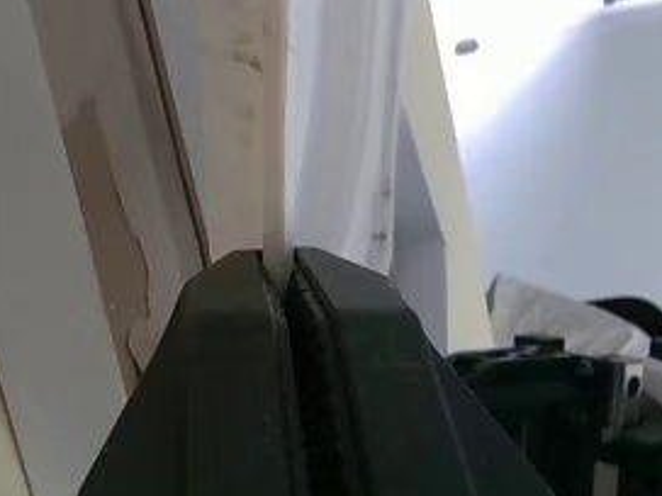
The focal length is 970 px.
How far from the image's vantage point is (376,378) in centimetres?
7.3

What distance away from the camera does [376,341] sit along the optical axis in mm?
77

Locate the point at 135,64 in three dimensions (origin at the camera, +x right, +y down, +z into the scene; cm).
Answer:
(-4.4, -4.2, 21.1)

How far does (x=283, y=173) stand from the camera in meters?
0.10

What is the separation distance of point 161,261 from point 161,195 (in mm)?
16

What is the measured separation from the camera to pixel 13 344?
142 millimetres

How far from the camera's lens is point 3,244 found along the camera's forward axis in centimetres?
14.1

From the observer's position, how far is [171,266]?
0.22 meters

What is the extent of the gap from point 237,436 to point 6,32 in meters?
0.10

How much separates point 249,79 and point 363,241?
1.69 inches

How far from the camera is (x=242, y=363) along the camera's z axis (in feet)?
0.23

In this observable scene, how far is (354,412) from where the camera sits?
70mm

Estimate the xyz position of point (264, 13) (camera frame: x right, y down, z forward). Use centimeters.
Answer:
(-0.6, -2.2, 9.0)

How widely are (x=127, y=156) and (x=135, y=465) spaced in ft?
0.47

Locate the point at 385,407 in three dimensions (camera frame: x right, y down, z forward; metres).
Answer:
(0.004, 0.011, 0.070)

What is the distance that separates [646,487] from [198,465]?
0.23 meters

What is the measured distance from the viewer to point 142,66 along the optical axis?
0.22 m
